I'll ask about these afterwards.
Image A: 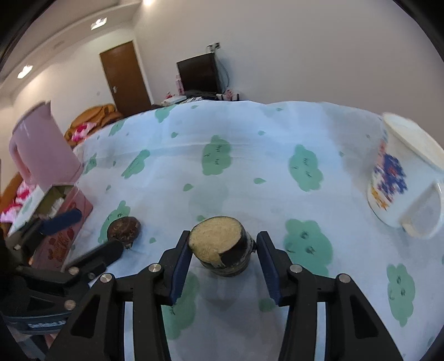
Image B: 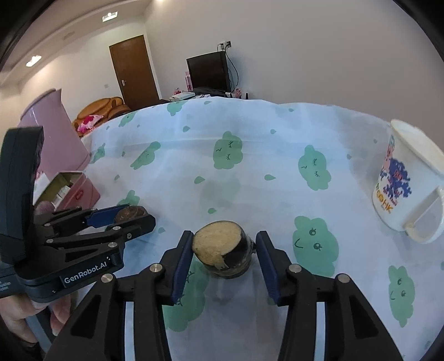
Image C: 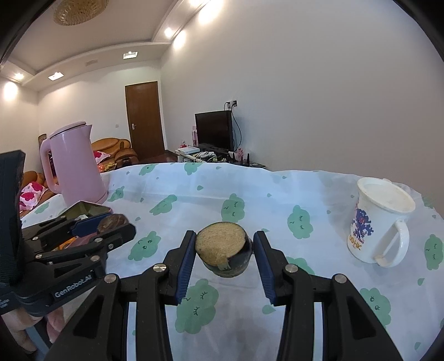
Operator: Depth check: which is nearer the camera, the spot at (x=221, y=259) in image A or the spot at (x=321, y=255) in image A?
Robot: The spot at (x=221, y=259) in image A
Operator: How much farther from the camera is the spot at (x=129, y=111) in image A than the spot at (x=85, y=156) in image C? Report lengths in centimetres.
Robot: 306.4 centimetres
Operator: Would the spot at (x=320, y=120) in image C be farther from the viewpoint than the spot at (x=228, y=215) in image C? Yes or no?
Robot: Yes
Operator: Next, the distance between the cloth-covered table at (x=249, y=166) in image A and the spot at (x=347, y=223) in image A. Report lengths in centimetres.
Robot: Approximately 13.7 centimetres
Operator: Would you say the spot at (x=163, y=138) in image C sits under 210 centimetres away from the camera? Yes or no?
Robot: No
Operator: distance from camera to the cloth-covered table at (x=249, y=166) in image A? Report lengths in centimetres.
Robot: Approximately 21.5 centimetres
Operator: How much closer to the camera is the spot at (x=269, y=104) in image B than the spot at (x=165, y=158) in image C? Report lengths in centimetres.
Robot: 345.5 centimetres
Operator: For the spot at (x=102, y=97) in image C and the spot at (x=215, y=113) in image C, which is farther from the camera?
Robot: The spot at (x=102, y=97) in image C
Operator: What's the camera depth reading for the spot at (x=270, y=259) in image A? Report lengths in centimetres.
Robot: Approximately 8.3 centimetres
